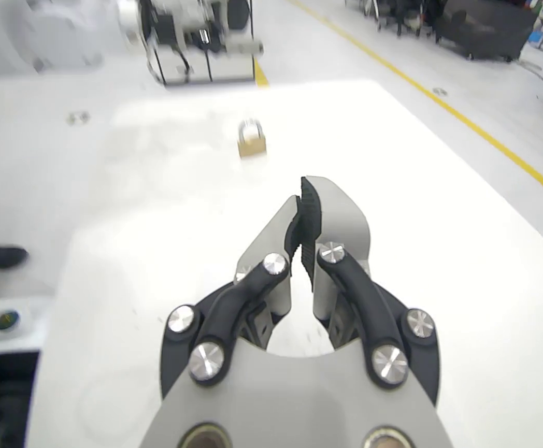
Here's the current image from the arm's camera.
So how far away from us is the padlock @ (252, 141) in this picture (centimetres)? No need to be exact. Tell me briefly. Estimated at 38 centimetres.
Depth of the spot at pixel (248, 316) from the viewer (centimetres)? No need to be exact. Tell me briefly. Depth: 8 centimetres.
Looking at this photo, what's the depth of the spot at pixel (441, 341) (centimetres)? No need to be exact. Tell me briefly. Roughly 23 centimetres.
